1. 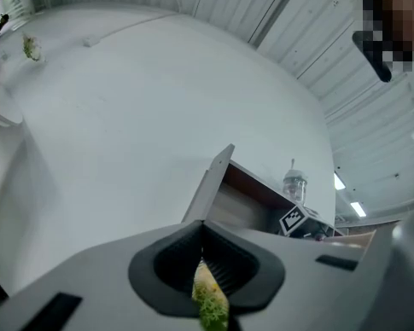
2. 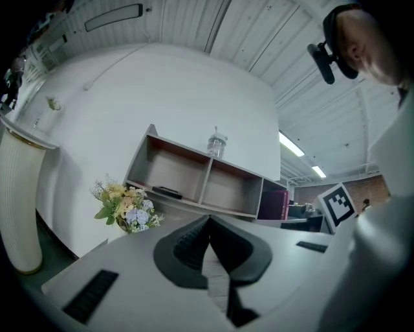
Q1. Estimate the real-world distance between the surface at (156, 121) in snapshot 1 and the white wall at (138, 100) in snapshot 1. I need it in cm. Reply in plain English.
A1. The estimated distance from the white wall at (138, 100) in snapshot 1 to the surface at (156, 121) in snapshot 1 is 12.7 cm.

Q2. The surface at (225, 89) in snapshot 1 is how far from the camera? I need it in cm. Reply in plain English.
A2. Looking through the camera, the surface at (225, 89) in snapshot 1 is about 61.3 cm away.

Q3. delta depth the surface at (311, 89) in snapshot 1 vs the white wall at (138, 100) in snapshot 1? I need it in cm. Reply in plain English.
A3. Along the depth axis, the surface at (311, 89) in snapshot 1 lies beyond the white wall at (138, 100) in snapshot 1 by 79.3 cm.

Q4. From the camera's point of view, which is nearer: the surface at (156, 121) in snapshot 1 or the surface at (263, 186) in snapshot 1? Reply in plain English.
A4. Between the surface at (156, 121) in snapshot 1 and the surface at (263, 186) in snapshot 1, the one more in the foreground is the surface at (263, 186) in snapshot 1.

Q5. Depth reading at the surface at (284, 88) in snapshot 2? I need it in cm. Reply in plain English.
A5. Along the camera's viewing axis, the surface at (284, 88) in snapshot 2 is 107.5 cm out.

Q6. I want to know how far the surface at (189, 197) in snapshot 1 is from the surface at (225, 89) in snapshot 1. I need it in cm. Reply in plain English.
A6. Going straight from the surface at (189, 197) in snapshot 1 to the surface at (225, 89) in snapshot 1 covers 57.0 cm.

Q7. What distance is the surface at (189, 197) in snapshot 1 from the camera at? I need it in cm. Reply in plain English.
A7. The surface at (189, 197) in snapshot 1 has a depth from the camera of 39.3 cm.

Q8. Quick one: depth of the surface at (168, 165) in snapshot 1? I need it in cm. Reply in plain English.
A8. Relative to the camera, the surface at (168, 165) in snapshot 1 sits at a depth of 39.8 cm.

